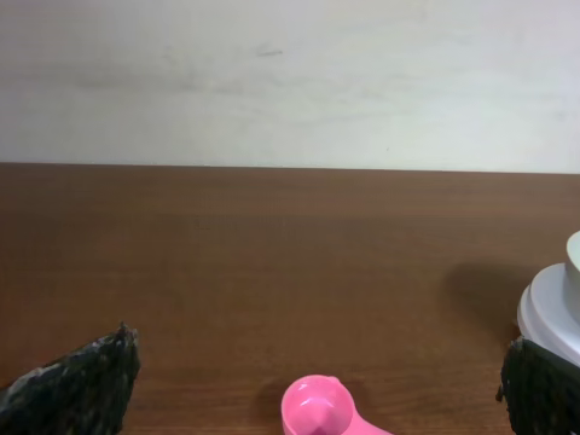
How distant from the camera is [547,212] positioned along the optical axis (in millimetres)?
501

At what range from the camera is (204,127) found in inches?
23.99

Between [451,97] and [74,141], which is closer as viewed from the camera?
[451,97]

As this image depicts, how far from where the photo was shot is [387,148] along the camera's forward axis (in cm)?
60.9

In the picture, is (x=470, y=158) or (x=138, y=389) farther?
(x=470, y=158)

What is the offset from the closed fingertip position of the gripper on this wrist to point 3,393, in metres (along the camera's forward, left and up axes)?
(-0.026, 0.055, 0.005)

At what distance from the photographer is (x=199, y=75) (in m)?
0.572

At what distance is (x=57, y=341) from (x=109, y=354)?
0.947 feet

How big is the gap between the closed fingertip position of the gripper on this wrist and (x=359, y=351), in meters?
0.232

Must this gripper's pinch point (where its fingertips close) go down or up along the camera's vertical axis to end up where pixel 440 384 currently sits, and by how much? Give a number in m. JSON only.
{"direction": "down", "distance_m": 0.091}

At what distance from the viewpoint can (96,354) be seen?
84 millimetres

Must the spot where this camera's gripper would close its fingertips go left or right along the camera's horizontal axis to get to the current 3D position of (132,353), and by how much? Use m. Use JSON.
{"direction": "left", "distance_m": 0.046}

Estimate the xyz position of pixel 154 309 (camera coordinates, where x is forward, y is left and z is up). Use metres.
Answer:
(0.357, 0.119, -0.081)

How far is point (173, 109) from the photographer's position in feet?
1.963

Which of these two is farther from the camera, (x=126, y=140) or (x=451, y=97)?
(x=126, y=140)

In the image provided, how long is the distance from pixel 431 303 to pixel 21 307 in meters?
0.366

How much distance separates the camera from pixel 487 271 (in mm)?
393

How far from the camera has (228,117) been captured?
0.600 m

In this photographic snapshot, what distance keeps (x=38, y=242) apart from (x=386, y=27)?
50.2 centimetres

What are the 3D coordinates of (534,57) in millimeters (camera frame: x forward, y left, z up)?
(531, -353, 231)

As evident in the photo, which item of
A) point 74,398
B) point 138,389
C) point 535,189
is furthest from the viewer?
point 535,189

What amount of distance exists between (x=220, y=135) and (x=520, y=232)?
17.43 inches

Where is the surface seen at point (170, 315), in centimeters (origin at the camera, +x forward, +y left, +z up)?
(34.9, 10.2, -8.5)

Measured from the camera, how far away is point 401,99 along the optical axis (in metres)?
0.572

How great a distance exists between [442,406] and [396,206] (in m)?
0.294

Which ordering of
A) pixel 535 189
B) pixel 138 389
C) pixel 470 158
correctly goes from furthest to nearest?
pixel 470 158
pixel 535 189
pixel 138 389

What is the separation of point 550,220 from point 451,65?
0.256 meters
